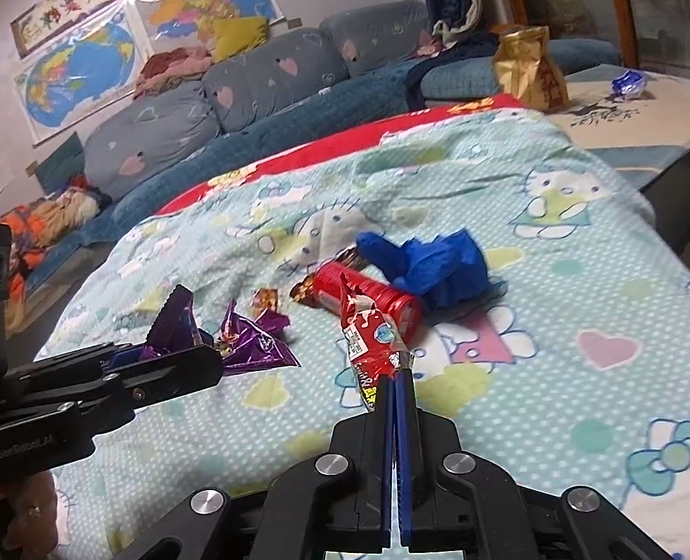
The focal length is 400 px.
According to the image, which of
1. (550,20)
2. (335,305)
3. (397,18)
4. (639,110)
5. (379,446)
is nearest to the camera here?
(379,446)

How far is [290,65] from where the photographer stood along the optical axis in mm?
2393

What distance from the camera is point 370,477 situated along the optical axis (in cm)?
7.4

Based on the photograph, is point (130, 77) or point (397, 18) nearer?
point (130, 77)

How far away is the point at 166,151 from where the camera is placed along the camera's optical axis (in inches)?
87.30

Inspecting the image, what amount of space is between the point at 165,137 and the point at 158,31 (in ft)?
2.946

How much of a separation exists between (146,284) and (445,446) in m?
0.501

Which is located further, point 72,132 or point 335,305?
point 72,132

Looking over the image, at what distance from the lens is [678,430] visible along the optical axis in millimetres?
124

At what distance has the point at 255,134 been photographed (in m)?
1.986

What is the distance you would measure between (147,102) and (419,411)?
279.0 cm

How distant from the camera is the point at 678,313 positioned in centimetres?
17.0

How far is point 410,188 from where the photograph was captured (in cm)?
37.0

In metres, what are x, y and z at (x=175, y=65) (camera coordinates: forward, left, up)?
(2.254, 1.202, 1.473)

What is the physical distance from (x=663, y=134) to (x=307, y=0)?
111.51 inches

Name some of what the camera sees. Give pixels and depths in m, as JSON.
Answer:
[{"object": "blue wrapper", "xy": [628, 81], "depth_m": 0.849}, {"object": "flat red snack wrapper", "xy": [364, 334], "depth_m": 0.172}, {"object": "low table", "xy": [682, 122], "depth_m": 0.661}, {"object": "sofa", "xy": [258, 77], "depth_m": 2.339}, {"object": "purple wrapper", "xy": [258, 345], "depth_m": 0.174}, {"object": "gold bag", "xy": [526, 65], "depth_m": 0.841}]

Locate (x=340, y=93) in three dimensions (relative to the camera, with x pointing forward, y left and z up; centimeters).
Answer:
(208.3, 4.7, 106.6)

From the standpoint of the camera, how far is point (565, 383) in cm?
17.6
